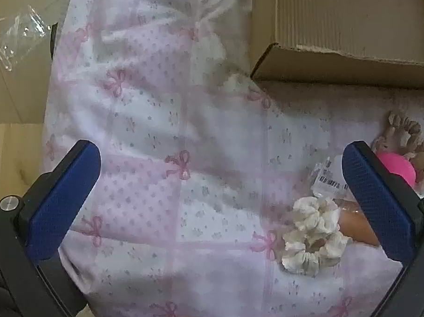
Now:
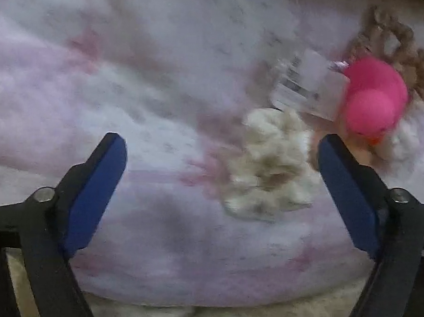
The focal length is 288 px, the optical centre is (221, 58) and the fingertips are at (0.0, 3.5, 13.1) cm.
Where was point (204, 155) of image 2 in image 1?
[265, 231]
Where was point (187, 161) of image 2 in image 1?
[254, 235]
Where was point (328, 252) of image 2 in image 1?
[363, 301]
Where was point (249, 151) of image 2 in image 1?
[297, 226]
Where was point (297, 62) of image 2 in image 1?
[329, 164]
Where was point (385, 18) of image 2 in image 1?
[397, 120]
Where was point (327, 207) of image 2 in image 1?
[358, 265]
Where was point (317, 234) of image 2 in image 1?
[352, 285]
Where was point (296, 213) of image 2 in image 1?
[333, 269]
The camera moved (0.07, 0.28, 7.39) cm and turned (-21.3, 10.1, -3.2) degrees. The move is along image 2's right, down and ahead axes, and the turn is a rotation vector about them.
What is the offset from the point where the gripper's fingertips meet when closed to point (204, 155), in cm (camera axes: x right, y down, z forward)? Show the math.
In image 1: (265, 231)
Lens distortion: too large to triangulate
Depth by eye ~ 14.3 cm
Right of the camera ~ -0.9 cm
Down from the camera ~ 5.1 cm
Offset = (right, down, depth) - fingertips = (-0.9, 5.1, 14.3) - (0.0, 3.5, 13.1) = (-0.9, 1.6, 1.2) cm
Would closing now pinch that exact spot? no
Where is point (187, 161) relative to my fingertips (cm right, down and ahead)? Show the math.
In image 1: (254, 235)
Lens distortion: too large to triangulate
Depth by eye ~ 13.8 cm
Right of the camera ~ -1.7 cm
Down from the camera ~ 5.2 cm
Offset = (right, down, depth) - fingertips = (-1.7, 5.2, 13.8) - (0.0, 3.5, 13.1) = (-1.7, 1.7, 0.7) cm
Would closing now pinch that exact spot? no
